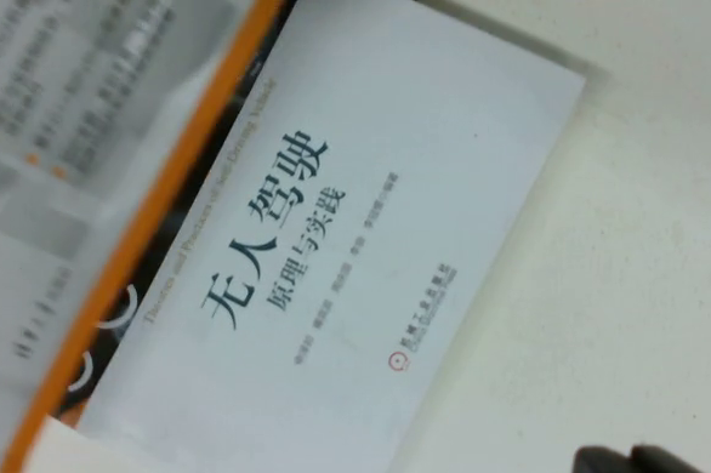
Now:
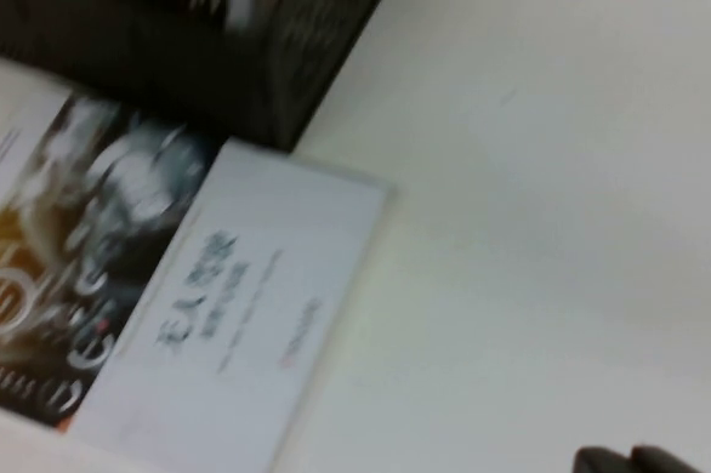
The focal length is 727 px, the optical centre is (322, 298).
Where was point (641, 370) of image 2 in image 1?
out of view
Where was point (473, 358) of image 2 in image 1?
[686, 381]
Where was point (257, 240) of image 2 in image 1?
[364, 150]
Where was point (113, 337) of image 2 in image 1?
[139, 290]
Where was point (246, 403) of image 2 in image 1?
[331, 417]
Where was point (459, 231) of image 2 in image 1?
[699, 157]
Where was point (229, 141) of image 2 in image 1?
out of view
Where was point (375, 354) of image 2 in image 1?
[530, 356]
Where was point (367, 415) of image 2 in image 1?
[506, 449]
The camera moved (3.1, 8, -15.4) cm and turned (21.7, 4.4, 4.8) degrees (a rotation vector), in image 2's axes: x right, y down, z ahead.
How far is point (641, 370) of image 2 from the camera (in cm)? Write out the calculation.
In image 1: out of view, so can't triangulate
Depth by eye ≈ 38.2 cm
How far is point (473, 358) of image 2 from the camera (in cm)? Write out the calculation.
In image 1: (686, 381)
Lens distortion: small
Without the rotation = (686, 381) rotated by (-21.7, -4.4, -4.8) degrees = (673, 645)
Shift in y = 645 − 358 = 287 px
Pixels from centre = 645 − 298 = 347 px
Depth = (focal length × move down − pixels from centre × move ahead) / shift = (727 × 8 − 347 × (-15.4)) / 287 = (5816 − (-5343.8)) / 287 = 11159.8 / 287 = 38.9 cm
